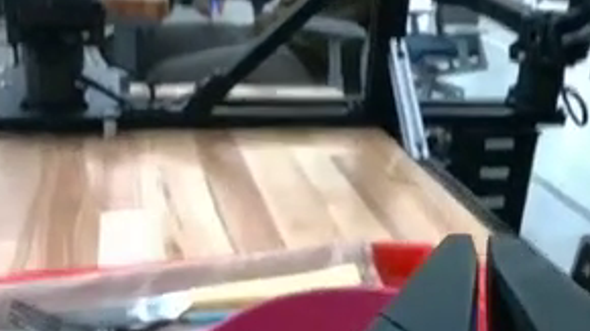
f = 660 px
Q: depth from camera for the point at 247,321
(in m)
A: around 0.289 m
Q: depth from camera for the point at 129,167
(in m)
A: around 0.670 m
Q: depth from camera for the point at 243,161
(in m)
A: around 0.703 m
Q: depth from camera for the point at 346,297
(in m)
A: around 0.307 m
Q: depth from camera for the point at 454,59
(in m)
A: around 3.448 m
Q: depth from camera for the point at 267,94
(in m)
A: around 0.858 m
